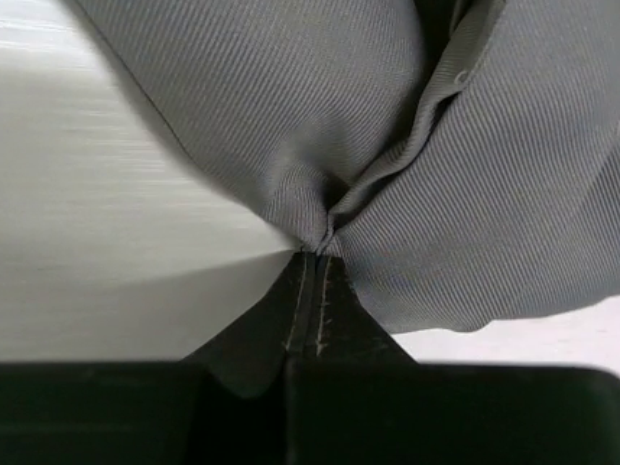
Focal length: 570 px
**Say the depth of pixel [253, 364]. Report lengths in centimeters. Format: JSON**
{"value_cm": 8.0}

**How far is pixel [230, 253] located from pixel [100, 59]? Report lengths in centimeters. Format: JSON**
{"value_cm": 5.2}

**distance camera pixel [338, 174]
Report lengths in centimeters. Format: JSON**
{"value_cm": 13.3}

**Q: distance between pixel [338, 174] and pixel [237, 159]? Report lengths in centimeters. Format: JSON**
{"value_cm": 2.4}

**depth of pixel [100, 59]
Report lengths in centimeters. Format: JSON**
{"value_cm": 11.1}

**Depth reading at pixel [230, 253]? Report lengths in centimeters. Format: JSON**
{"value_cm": 13.9}

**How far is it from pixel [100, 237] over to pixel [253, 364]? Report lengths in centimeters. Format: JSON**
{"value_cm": 5.9}

